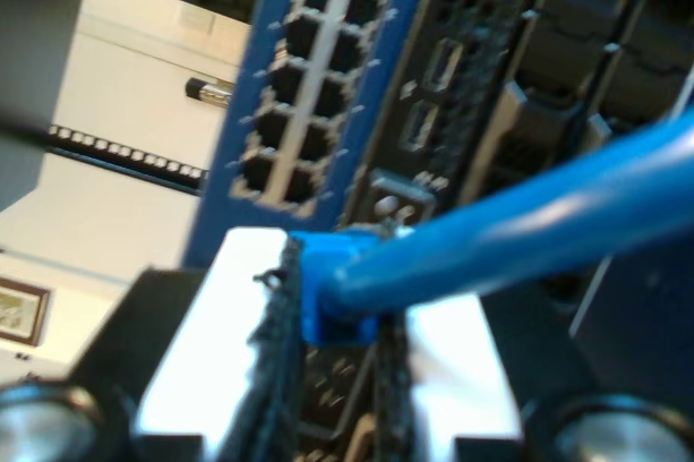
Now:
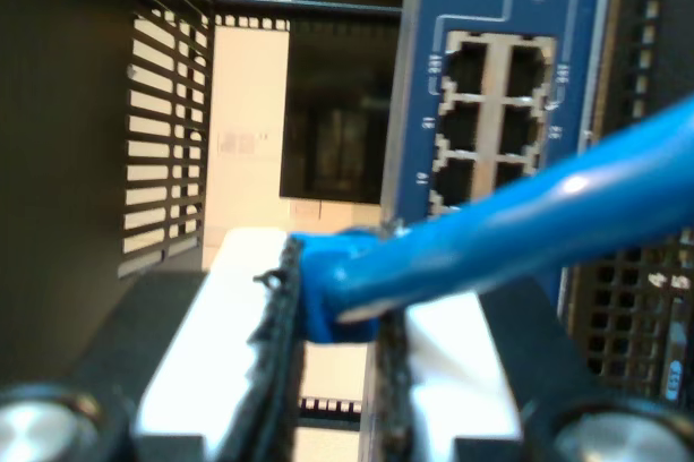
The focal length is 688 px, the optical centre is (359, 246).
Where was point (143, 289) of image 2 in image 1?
on the gripper
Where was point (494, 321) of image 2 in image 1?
on the gripper
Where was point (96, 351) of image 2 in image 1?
on the gripper
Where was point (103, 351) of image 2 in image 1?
on the gripper
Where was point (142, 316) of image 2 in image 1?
on the gripper
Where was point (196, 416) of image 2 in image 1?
on the gripper
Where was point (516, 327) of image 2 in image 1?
on the gripper
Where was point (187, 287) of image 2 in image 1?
on the gripper
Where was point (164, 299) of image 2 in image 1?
on the gripper
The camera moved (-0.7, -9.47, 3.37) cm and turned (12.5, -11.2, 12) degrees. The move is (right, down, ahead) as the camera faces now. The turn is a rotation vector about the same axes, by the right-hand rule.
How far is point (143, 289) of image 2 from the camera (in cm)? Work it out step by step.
Same point in image 1: it moves with the camera, so can't triangulate
Depth by eye ≈ 9.1 cm
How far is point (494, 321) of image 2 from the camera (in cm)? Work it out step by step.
Same point in image 1: it moves with the camera, so can't triangulate
Depth by eye ≈ 8.5 cm
